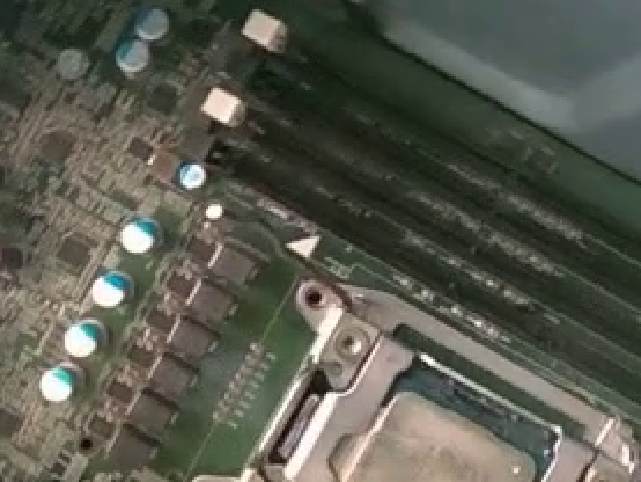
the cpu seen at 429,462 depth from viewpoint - 22 cm
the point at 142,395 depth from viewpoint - 22 cm
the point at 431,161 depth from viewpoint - 23 cm
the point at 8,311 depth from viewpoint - 23 cm
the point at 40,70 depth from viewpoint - 23 cm
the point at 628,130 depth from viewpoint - 19 cm
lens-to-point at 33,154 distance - 23 cm
